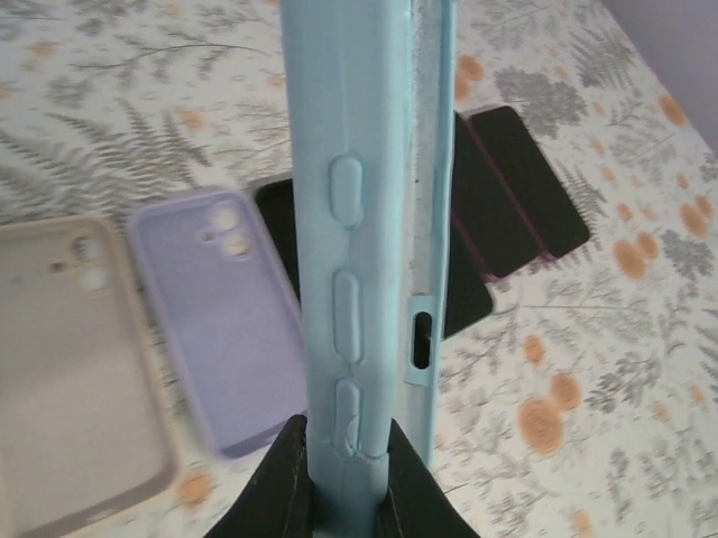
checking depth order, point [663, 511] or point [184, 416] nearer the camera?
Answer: point [184, 416]
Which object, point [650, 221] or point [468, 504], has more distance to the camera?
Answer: point [650, 221]
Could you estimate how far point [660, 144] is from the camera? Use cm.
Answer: 59
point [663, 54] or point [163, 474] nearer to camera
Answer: point [163, 474]
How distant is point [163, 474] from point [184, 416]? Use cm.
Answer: 3
